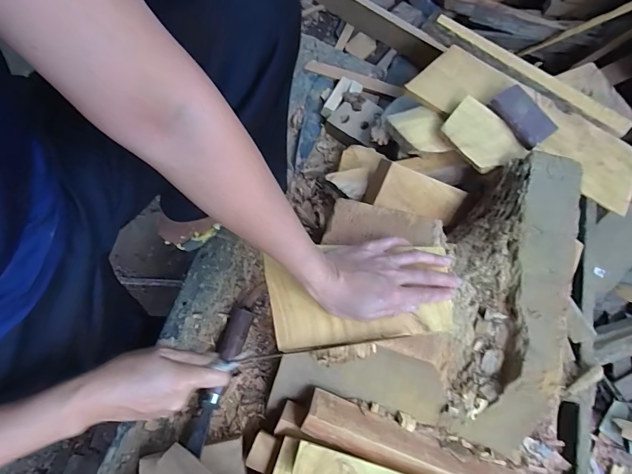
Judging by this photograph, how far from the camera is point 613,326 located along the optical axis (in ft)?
3.588

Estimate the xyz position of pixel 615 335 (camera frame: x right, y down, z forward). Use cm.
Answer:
(86.8, 28.5, 105.4)

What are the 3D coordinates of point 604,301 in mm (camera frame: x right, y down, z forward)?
(878, 195, 1107)

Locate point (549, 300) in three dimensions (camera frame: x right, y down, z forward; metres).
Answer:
(0.291, 0.079, 0.453)

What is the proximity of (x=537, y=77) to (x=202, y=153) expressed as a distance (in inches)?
26.03

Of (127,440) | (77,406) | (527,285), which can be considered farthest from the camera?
(127,440)

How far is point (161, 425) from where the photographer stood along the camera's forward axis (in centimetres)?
52.9

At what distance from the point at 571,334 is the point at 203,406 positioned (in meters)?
0.588

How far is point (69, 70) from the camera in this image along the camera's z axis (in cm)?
17.8

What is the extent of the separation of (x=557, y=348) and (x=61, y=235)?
554mm

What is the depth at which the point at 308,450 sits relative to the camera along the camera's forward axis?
444 mm

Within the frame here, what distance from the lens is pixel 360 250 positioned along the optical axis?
41.8 cm

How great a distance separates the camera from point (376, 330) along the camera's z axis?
40.9 cm

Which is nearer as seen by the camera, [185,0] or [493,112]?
[185,0]

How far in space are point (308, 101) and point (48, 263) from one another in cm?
53.3

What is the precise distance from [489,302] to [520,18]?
138.3 centimetres

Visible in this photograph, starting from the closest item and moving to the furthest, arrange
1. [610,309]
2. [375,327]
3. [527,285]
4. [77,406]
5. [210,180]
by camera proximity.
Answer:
[210,180] → [77,406] → [375,327] → [527,285] → [610,309]

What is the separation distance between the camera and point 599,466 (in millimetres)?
1025

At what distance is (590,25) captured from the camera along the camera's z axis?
1.253 m

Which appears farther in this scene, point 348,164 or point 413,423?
point 348,164

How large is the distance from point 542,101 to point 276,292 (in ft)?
1.882

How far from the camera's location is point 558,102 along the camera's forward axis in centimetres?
63.7

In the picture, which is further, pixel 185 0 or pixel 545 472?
pixel 545 472
